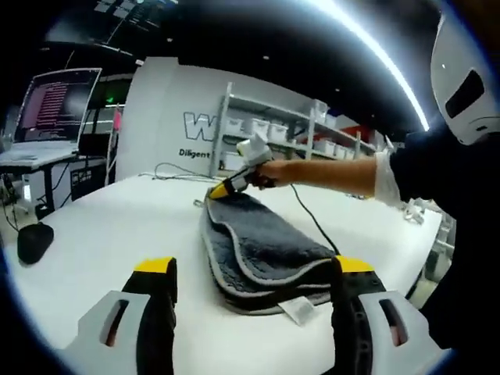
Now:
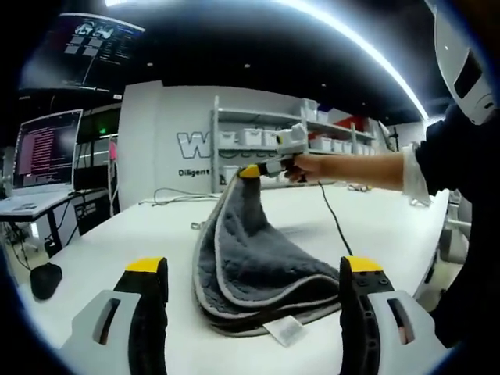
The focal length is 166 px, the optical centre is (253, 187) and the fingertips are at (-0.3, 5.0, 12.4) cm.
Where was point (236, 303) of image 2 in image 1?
[256, 281]
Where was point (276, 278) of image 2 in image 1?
[290, 259]
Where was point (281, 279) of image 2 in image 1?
[295, 260]
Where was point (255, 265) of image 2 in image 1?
[272, 243]
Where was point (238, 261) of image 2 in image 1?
[256, 239]
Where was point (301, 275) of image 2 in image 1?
[313, 258]
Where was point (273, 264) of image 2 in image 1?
[287, 245]
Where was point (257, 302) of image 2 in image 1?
[275, 278]
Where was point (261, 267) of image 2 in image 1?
[277, 246]
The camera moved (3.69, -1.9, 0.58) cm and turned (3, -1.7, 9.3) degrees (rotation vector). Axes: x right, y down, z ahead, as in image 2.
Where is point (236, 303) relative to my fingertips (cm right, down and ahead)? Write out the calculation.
Match in image 1: (256, 281)
Lens distortion: too large to triangulate
Depth ≈ 13.6 cm
Right of the camera ≈ -1.7 cm
Down from the camera ≈ 11.7 cm
Offset = (right, down, depth) - fingertips = (-1.7, 11.7, 13.6) - (-0.3, 5.0, 12.4) = (-1.4, 6.7, 1.2) cm
Between the fingers? no
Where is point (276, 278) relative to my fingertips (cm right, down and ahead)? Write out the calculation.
Match in image 1: (290, 259)
Lens distortion: too large to triangulate
Depth ≈ 17.0 cm
Right of the camera ≈ 2.6 cm
Down from the camera ≈ 10.6 cm
Offset = (right, down, depth) - fingertips = (2.6, 10.6, 17.0) - (-0.3, 5.0, 12.4) = (2.9, 5.6, 4.6) cm
Between the fingers? no
